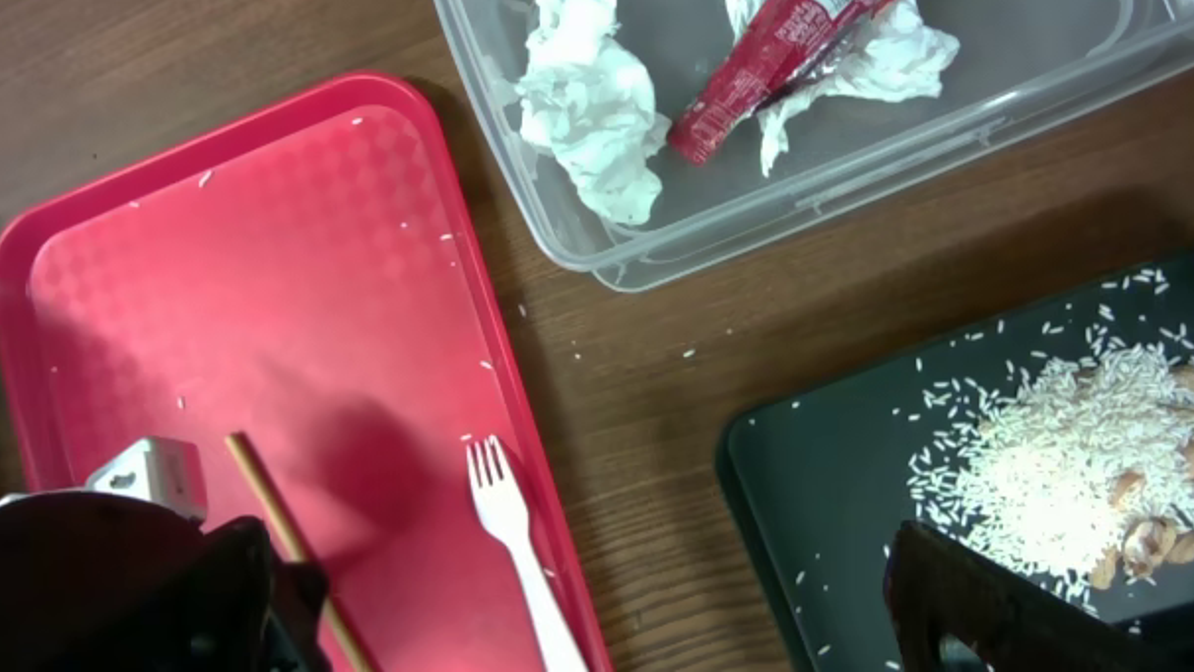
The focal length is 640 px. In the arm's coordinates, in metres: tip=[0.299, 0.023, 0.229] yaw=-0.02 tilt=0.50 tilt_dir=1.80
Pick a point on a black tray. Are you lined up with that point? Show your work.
Black tray: pixel (814, 473)
Where the gripper would land: (642, 410)
Error right in the image ≈ 0.085 m
Error up in the image ≈ -0.029 m
Image right, in the arm's axes = (cos(yaw), sin(yaw)) = (cos(-0.02), sin(-0.02)) = (1.000, -0.020)
Image up, in the arm's axes = (-sin(yaw), cos(yaw)) = (0.020, 1.000)
Move = error right × image right + error up × image up = 0.085 × (1.000, -0.020) + (-0.029) × (0.020, 1.000) = (0.084, -0.031) m
New position = tip + move = (0.299, 0.023) + (0.084, -0.031) = (0.383, -0.008) m
Distance to move = √(0.084² + (-0.031)²) = 0.090 m
Lined up (within 0.02 m)? 0.090 ≥ 0.02, so no
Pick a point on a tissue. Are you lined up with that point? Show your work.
Tissue: pixel (592, 123)
Where the gripper would land: (642, 410)
Error right in the image ≈ -0.022 m
Error up in the image ≈ 0.135 m
Image right, in the arm's axes = (cos(yaw), sin(yaw)) = (cos(-0.02), sin(-0.02)) = (1.000, -0.020)
Image up, in the arm's axes = (-sin(yaw), cos(yaw)) = (0.020, 1.000)
Move = error right × image right + error up × image up = -0.022 × (1.000, -0.020) + 0.135 × (0.020, 1.000) = (-0.019, 0.135) m
New position = tip + move = (0.299, 0.023) + (-0.019, 0.135) = (0.280, 0.158) m
Distance to move = √((-0.019)² + 0.135²) = 0.136 m
Lined up (within 0.02 m)? 0.136 ≥ 0.02, so no
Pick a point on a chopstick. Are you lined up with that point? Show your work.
Chopstick: pixel (280, 513)
Where the gripper would land: (642, 410)
Error right in the image ≈ -0.200 m
Error up in the image ≈ -0.061 m
Image right, in the arm's axes = (cos(yaw), sin(yaw)) = (cos(-0.02), sin(-0.02)) = (1.000, -0.020)
Image up, in the arm's axes = (-sin(yaw), cos(yaw)) = (0.020, 1.000)
Move = error right × image right + error up × image up = -0.200 × (1.000, -0.020) + (-0.061) × (0.020, 1.000) = (-0.201, -0.057) m
New position = tip + move = (0.299, 0.023) + (-0.201, -0.057) = (0.098, -0.034) m
Distance to move = √((-0.201)² + (-0.057)²) = 0.209 m
Lined up (within 0.02 m)? 0.209 ≥ 0.02, so no
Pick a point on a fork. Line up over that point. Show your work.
Fork: pixel (495, 487)
Where the gripper would land: (642, 410)
Error right in the image ≈ -0.075 m
Error up in the image ≈ -0.041 m
Image right, in the arm's axes = (cos(yaw), sin(yaw)) = (cos(-0.02), sin(-0.02)) = (1.000, -0.020)
Image up, in the arm's axes = (-sin(yaw), cos(yaw)) = (0.020, 1.000)
Move = error right × image right + error up × image up = -0.075 × (1.000, -0.020) + (-0.041) × (0.020, 1.000) = (-0.076, -0.040) m
New position = tip + move = (0.299, 0.023) + (-0.076, -0.040) = (0.223, -0.017) m
Distance to move = √((-0.076)² + (-0.040)²) = 0.086 m
Lined up before moving (within 0.02 m)? 0.086 ≥ 0.02, so no
